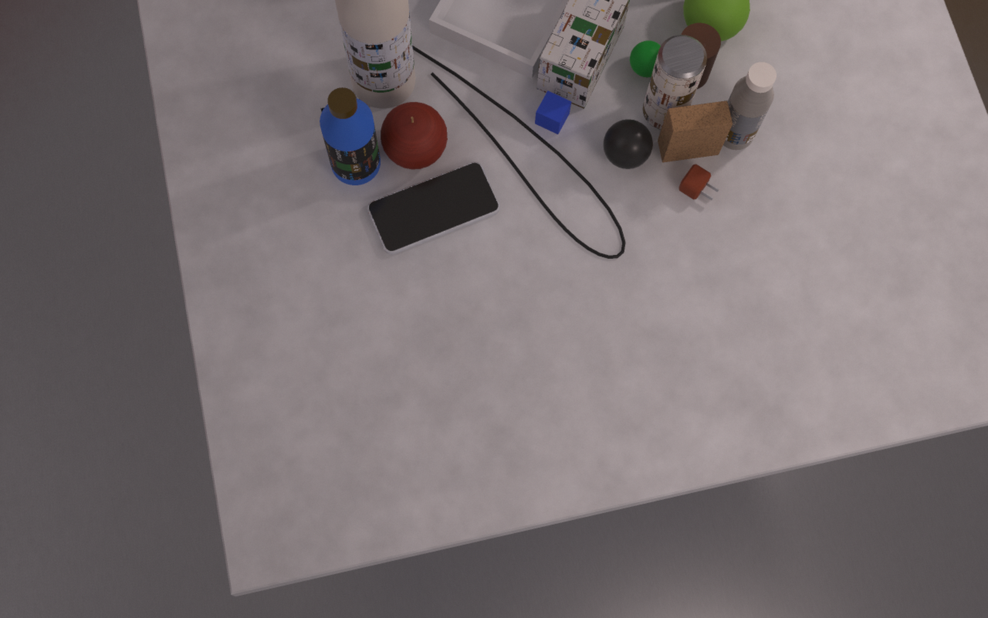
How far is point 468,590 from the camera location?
2127 mm

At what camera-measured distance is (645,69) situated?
1.42 meters

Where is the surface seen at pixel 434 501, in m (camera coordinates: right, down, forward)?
(-0.063, 0.205, 1.291)

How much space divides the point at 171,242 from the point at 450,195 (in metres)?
1.08

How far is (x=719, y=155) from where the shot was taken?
1.42m

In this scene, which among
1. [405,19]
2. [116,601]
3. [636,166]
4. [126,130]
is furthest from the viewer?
[126,130]

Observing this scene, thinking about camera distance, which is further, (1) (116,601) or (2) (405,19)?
(1) (116,601)

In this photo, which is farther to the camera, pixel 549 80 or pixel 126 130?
pixel 126 130

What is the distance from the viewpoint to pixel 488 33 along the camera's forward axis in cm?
145.8

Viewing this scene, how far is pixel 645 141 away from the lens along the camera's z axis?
4.485 ft

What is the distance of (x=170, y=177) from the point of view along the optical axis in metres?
1.40

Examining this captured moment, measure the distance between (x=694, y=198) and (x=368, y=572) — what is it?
1049 mm

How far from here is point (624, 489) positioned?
1.30 m

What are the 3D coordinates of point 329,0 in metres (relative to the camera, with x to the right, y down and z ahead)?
(-0.199, -0.375, 1.472)

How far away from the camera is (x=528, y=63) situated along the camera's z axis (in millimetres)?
1417

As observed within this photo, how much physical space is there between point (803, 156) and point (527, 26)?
363 millimetres

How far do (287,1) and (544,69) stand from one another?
1.096ft

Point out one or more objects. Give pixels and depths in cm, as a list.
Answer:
- box (580,48): 137.0 cm
- block (553,112): 139.8 cm
